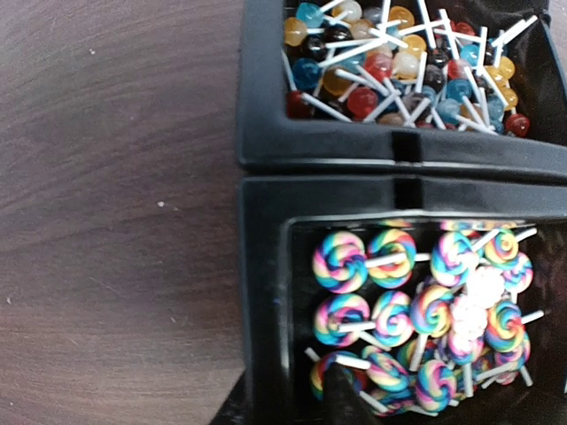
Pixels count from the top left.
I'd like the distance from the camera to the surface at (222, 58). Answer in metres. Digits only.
0.137
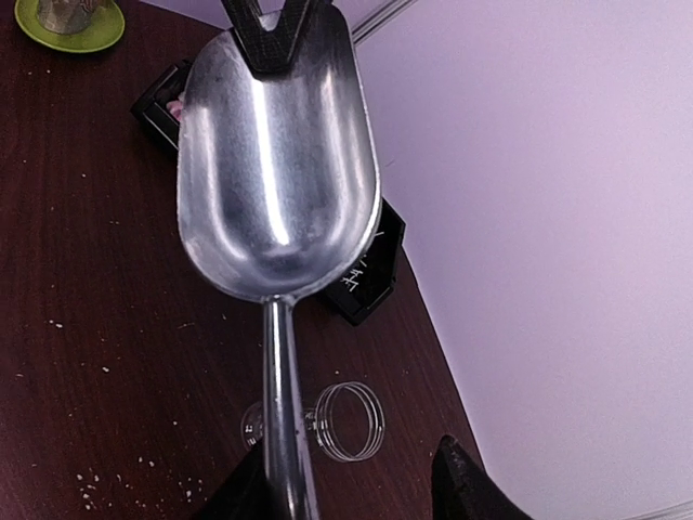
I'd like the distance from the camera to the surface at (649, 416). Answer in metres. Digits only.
0.457
